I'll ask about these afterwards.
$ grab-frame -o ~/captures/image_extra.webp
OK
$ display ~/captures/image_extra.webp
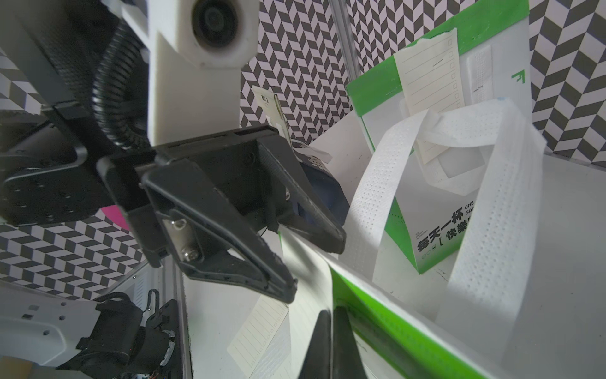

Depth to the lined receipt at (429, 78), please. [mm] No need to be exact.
~222 mm
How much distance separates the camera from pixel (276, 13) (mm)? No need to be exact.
~508 mm
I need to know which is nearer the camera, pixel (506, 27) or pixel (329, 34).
pixel (506, 27)
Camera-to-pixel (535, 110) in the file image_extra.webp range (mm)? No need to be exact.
~355 mm
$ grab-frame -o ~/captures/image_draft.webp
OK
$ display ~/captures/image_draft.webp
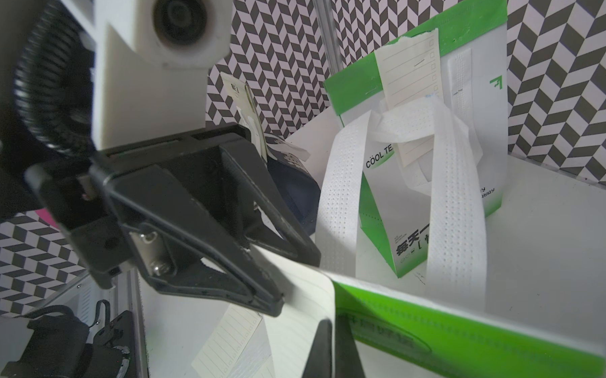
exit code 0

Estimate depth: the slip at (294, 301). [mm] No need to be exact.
~108 mm
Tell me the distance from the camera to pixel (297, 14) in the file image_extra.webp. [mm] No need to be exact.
~531 mm
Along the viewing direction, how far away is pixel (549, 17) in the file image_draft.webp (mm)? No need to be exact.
~276 mm
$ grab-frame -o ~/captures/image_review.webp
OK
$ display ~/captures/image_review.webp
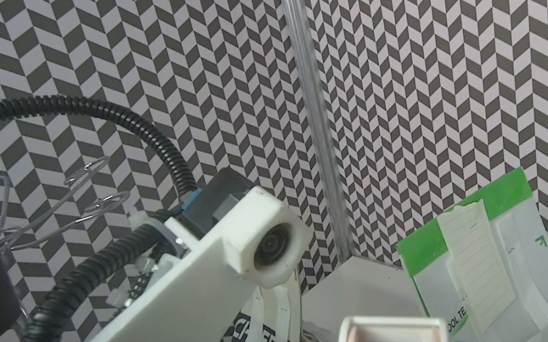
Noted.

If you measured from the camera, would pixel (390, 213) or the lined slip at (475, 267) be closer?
the lined slip at (475, 267)
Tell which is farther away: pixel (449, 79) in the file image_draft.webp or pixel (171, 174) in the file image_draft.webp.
pixel (449, 79) in the file image_draft.webp
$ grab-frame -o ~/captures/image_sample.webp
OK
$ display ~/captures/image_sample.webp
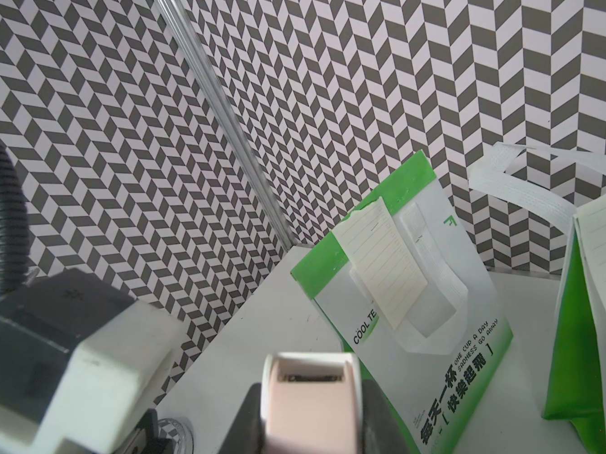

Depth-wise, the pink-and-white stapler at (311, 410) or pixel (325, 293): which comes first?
the pink-and-white stapler at (311, 410)
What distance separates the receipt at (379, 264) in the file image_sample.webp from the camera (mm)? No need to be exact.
~299 mm
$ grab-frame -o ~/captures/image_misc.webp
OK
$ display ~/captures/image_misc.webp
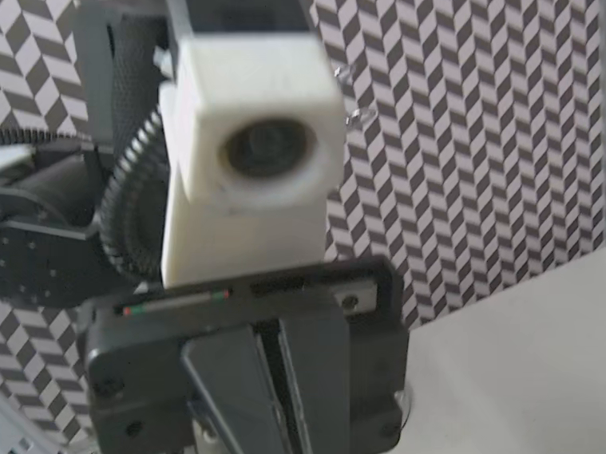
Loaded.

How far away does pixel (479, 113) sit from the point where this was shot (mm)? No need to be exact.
~712 mm
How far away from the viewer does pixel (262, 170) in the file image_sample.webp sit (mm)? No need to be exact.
~730 mm
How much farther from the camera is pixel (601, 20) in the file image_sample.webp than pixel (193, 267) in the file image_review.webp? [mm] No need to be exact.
127 mm
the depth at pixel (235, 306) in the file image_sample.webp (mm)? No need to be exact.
~737 mm
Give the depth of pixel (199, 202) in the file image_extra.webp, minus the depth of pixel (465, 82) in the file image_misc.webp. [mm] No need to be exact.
-602 mm
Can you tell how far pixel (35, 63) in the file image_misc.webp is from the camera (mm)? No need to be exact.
~583 mm
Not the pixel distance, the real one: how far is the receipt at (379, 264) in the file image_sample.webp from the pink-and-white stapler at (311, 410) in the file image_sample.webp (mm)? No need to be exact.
~235 mm
